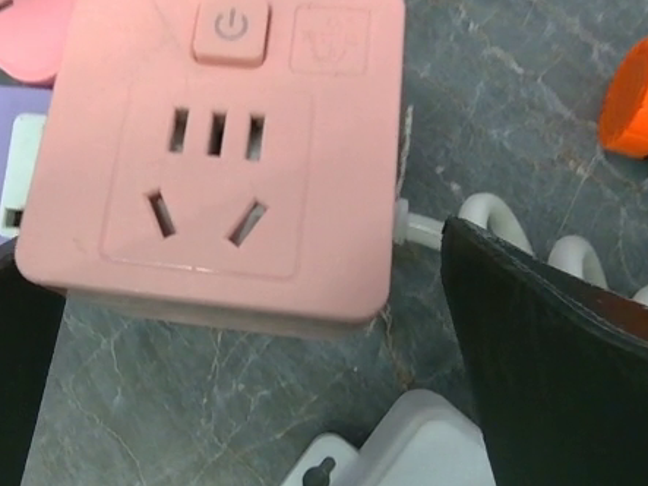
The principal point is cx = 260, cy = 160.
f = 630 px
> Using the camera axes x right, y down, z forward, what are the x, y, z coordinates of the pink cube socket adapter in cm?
(-0.8, -0.1, 10.4)
